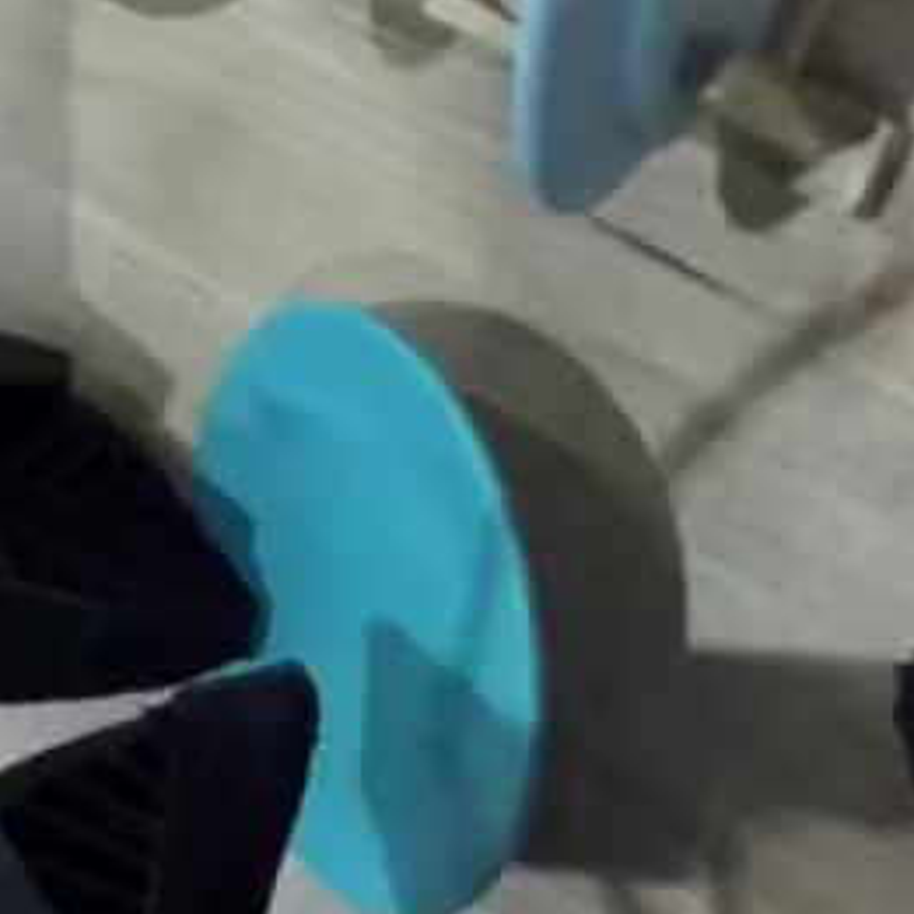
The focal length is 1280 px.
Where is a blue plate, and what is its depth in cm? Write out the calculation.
Pixel: (355, 502)
Opposite edges: (302, 307), (465, 905)
Size in the image = sqrt((465 - 302)**2 + (905 - 307)**2) = 620 px
Real size ~ 10.9 cm
Distance from the camera = focal length * real size / size in the image = 1280 * 10.9 / 620 = 22.5 cm
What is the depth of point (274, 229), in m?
0.26
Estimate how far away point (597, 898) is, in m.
0.26
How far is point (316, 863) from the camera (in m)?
0.26
